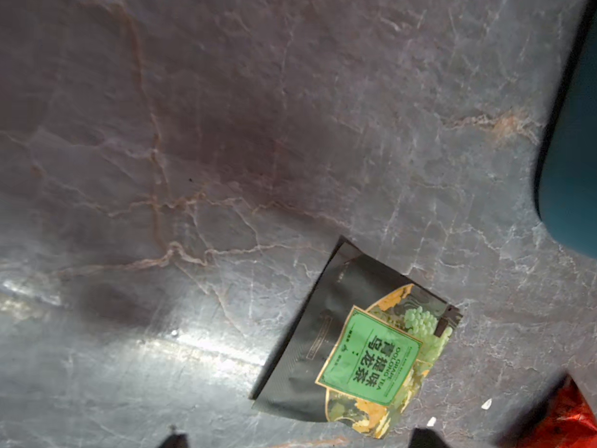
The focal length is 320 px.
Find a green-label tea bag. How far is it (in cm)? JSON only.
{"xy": [373, 327], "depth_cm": 15.3}
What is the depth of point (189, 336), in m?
0.12
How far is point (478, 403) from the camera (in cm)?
21.7
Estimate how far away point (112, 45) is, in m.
0.09
